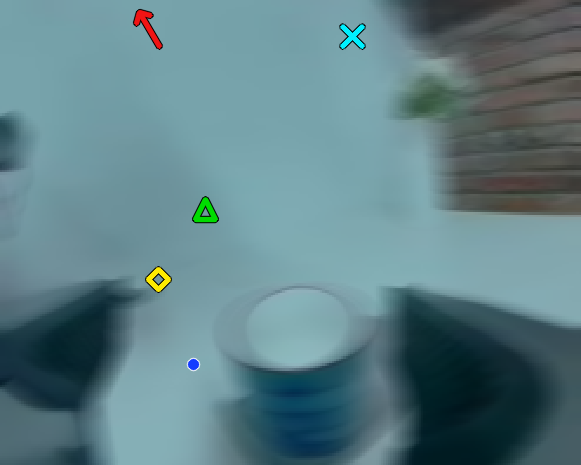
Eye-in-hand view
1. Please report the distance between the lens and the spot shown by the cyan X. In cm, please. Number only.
60.5
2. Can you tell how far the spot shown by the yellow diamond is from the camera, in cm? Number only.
44.8
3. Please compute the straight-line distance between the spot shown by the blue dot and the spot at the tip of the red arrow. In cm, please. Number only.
61.6
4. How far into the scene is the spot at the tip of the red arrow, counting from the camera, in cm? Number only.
34.0
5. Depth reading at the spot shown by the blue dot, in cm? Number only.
25.2
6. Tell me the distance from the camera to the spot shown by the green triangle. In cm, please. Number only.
52.9
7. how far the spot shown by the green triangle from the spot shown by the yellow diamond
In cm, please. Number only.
17.1
